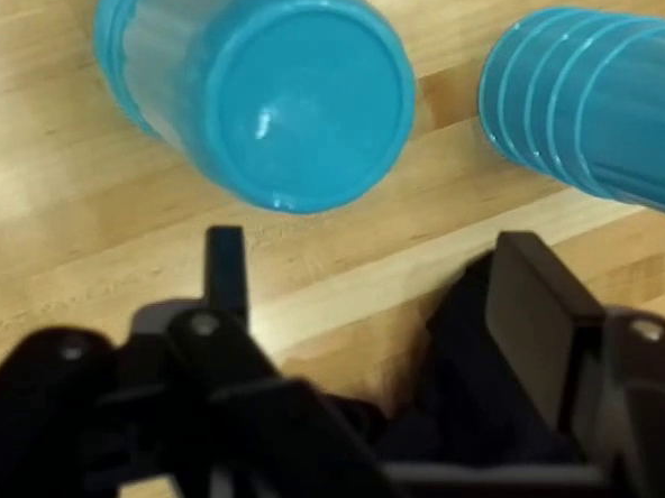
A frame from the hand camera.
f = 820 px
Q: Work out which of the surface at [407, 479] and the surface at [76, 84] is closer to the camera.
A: The surface at [407, 479].
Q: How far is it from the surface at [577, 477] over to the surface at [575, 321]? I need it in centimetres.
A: 4.0 cm.
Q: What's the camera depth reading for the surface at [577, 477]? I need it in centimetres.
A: 10.2 cm.
